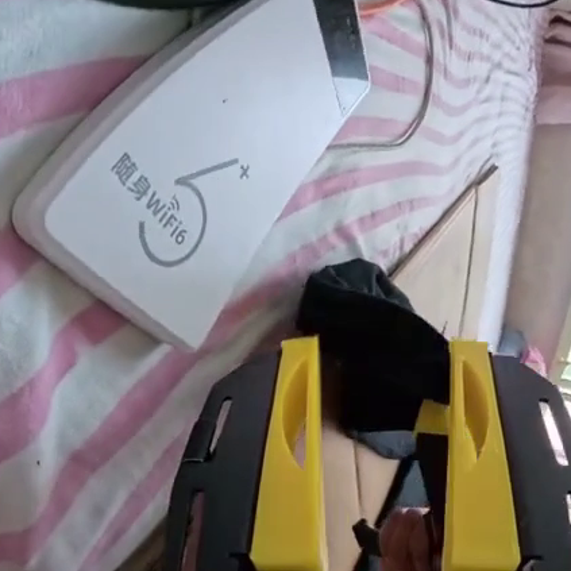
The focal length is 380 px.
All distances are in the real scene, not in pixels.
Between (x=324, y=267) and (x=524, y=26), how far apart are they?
1.25m

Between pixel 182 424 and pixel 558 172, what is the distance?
2.69 meters

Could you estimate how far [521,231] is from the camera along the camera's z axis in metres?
2.33

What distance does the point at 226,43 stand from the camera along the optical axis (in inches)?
5.25

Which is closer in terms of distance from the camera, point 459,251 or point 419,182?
point 419,182

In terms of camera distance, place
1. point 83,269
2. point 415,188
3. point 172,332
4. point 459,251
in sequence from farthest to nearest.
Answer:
point 459,251
point 415,188
point 172,332
point 83,269

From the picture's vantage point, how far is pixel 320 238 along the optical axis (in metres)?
0.26

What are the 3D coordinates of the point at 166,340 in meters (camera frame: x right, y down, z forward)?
(-0.047, 0.020, 0.148)

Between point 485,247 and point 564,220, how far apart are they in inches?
73.09

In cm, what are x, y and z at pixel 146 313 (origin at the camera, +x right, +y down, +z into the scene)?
(-5.0, 0.9, 13.4)

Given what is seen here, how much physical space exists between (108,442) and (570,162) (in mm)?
2734

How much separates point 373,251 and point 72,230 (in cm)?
27.9

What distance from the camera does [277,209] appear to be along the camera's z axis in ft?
0.60

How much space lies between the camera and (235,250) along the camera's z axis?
0.17m

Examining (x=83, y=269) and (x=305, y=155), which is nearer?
(x=83, y=269)

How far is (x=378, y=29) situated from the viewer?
25.5 cm

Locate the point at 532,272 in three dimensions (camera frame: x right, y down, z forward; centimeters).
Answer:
(179.3, -15.0, 241.1)

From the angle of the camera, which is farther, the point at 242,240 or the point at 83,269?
the point at 242,240

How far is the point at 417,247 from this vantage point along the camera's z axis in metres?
0.44

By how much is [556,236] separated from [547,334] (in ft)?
2.78

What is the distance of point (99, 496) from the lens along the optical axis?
13.7 centimetres

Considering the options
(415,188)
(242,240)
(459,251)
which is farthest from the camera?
(459,251)

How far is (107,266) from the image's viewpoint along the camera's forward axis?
0.386ft
